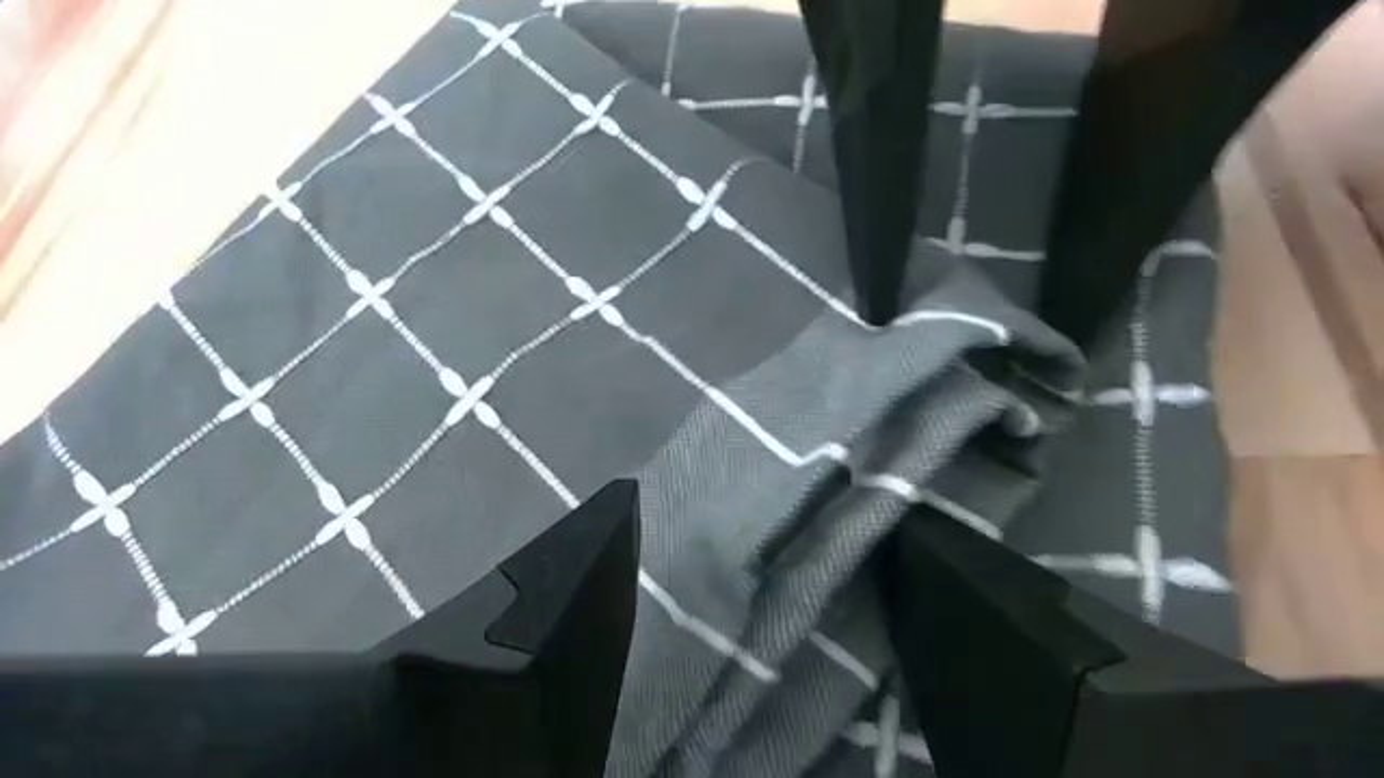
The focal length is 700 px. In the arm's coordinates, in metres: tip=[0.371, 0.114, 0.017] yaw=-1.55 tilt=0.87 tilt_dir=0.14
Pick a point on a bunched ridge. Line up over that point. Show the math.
Bunched ridge: at (833, 498)
Where the gripper would land: (760, 510)
Offset right in the image ~ 0.011 m
Offset up in the image ~ 0.002 m
Image right, in the arm's axes = (cos(yaw), sin(yaw)) = (cos(-1.55), sin(-1.55)) = (0.021, -1.000)
Image up, in the arm's axes = (-sin(yaw), cos(yaw)) = (1.000, 0.021)
Move = offset right * image right + offset up * image up = 0.011 * (0.021, -1.000) + 0.002 * (1.000, 0.021) = (0.002, -0.011) m
Goal = tip + move = (0.371, 0.114) + (0.002, -0.011) = (0.373, 0.103) m
Distance to move = sqrt(0.002**2 + (-0.011)**2) = 0.011 m
Lined up to begin with (within 0.02 m)? 0.011 < 0.02, so yes
